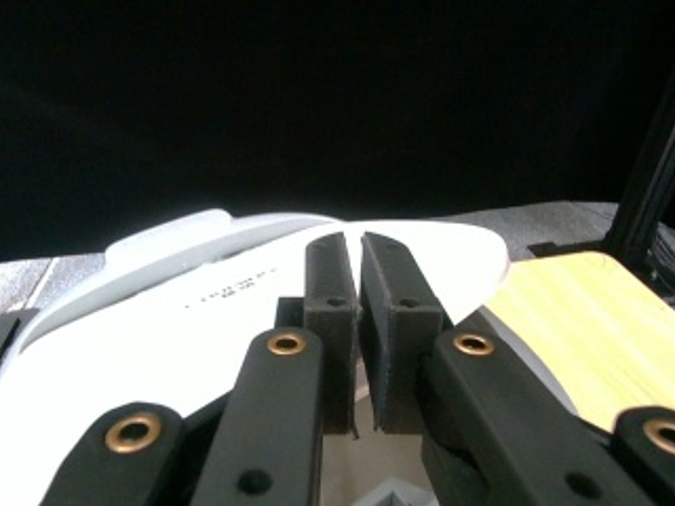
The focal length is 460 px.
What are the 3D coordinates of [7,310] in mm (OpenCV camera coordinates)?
(-1067, 188, 1405)

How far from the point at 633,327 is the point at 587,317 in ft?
0.149

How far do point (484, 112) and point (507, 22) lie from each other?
22.9cm

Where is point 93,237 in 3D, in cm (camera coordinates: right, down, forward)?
(-71.1, -4.6, 129.0)

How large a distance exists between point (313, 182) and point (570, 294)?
866 mm

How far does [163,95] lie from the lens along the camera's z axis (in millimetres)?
1095

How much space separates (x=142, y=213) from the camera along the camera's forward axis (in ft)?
4.195

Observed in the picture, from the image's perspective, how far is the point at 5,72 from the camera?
3.259ft

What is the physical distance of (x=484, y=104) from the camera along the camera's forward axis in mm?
1279

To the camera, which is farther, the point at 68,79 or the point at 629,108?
the point at 629,108

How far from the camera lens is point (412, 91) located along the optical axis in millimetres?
1215

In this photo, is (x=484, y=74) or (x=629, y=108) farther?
(x=629, y=108)

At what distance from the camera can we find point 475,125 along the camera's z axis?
1312 millimetres

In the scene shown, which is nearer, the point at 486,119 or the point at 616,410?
the point at 616,410

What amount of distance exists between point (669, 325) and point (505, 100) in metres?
0.911

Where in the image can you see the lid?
(178, 317)

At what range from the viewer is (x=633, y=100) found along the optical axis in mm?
1361

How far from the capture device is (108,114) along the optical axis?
1.094 meters
